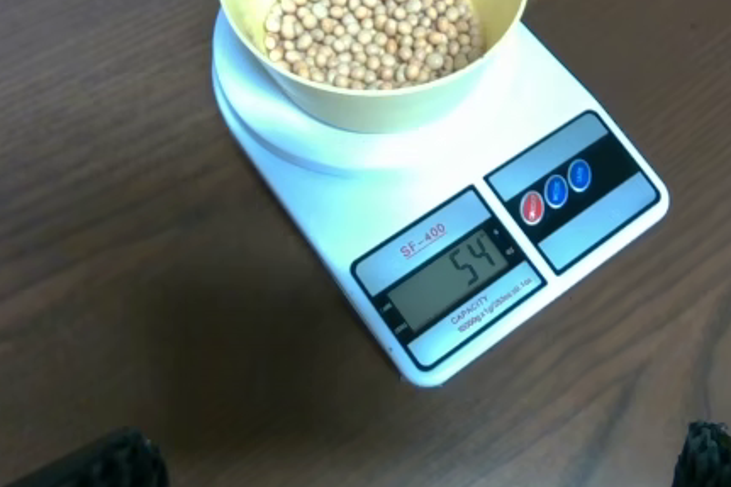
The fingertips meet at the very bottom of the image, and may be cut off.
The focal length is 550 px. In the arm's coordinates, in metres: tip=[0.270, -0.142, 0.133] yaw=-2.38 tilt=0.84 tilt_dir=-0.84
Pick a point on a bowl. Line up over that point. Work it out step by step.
Bowl: pixel (373, 99)
Where the gripper would land: (406, 480)
Error right in the picture ≈ -0.017 m
Error up in the picture ≈ 0.129 m
Picture right, in the arm's axes = (cos(yaw), sin(yaw)) = (cos(-2.38), sin(-2.38)) = (-0.724, -0.690)
Picture up, in the arm's axes = (-sin(yaw), cos(yaw)) = (0.690, -0.724)
Move = error right * picture right + error up * picture up = -0.017 * (-0.724, -0.690) + 0.129 * (0.690, -0.724) = (0.101, -0.082) m
New position = tip + move = (0.270, -0.142) + (0.101, -0.082) = (0.371, -0.224) m
Length of the move = sqrt(0.101^2 + (-0.082)^2) = 0.130 m
Lined up already (within 0.02 m)? 0.130 >= 0.02, so no
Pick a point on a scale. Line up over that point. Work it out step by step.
Scale: pixel (589, 219)
Where the gripper would land: (406, 480)
Error right in the picture ≈ 0.080 m
Error up in the picture ≈ 0.112 m
Picture right, in the arm's axes = (cos(yaw), sin(yaw)) = (cos(-2.38), sin(-2.38)) = (-0.724, -0.690)
Picture up, in the arm's axes = (-sin(yaw), cos(yaw)) = (0.690, -0.724)
Move = error right * picture right + error up * picture up = 0.080 * (-0.724, -0.690) + 0.112 * (0.690, -0.724) = (0.019, -0.136) m
New position = tip + move = (0.270, -0.142) + (0.019, -0.136) = (0.289, -0.278) m
Length of the move = sqrt(0.019^2 + (-0.136)^2) = 0.137 m
Lined up already (within 0.02 m)? 0.137 >= 0.02, so no
